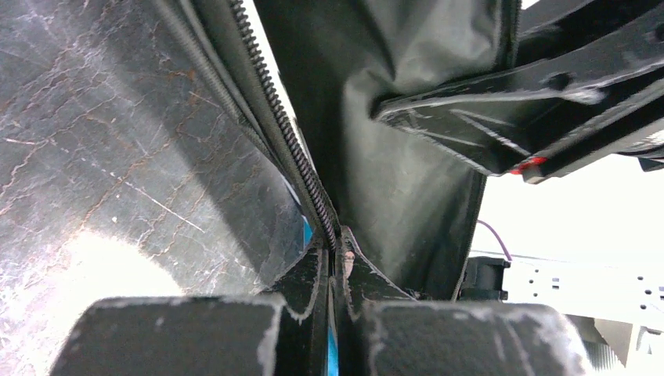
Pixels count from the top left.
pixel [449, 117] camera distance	165 millimetres
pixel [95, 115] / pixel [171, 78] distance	51 millimetres
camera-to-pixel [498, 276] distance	501 millimetres
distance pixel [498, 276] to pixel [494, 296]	29 millimetres
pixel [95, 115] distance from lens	174 millimetres
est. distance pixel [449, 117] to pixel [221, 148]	158 millimetres
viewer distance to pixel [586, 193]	699 millimetres
